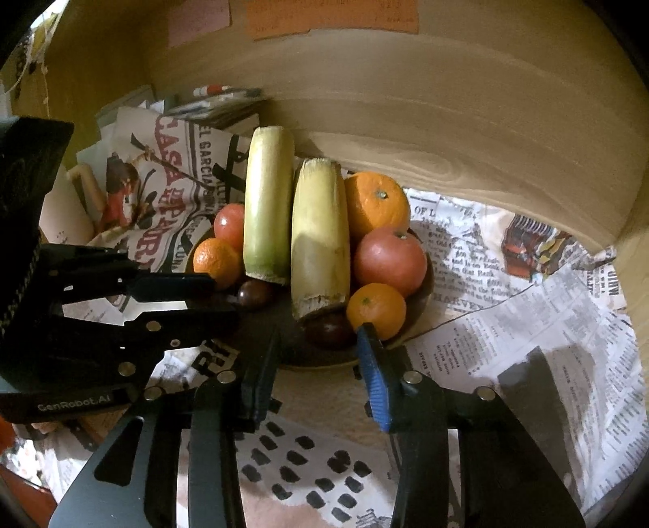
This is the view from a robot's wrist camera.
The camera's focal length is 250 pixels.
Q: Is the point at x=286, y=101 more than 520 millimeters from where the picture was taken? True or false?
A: false
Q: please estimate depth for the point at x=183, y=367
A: ~14.8 centimeters
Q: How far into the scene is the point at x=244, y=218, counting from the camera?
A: ~17.4 centimeters
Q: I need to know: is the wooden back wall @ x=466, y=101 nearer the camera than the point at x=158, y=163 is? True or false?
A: true
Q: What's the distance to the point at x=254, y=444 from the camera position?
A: ~11.2 centimeters
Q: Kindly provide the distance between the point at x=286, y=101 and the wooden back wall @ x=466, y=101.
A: ~21.2 centimeters
